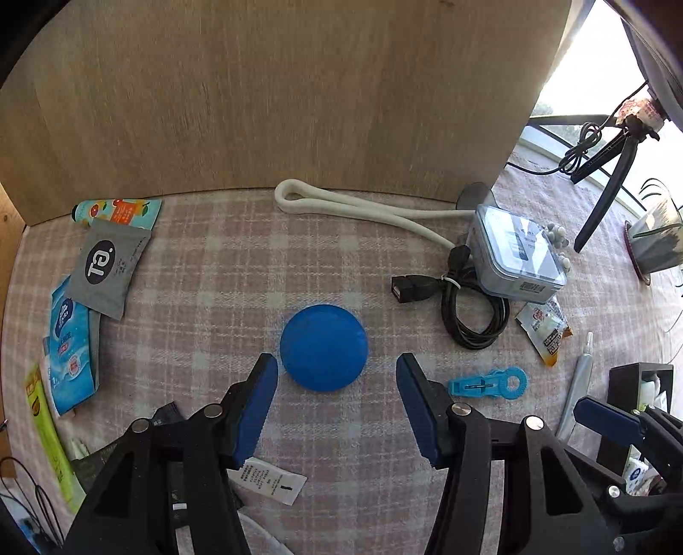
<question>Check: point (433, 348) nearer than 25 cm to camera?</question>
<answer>Yes.</answer>
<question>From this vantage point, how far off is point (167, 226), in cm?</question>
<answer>Approximately 17.0 cm.</answer>
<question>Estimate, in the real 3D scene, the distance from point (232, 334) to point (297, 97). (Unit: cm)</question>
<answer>About 14.9 cm, straight-line.</answer>
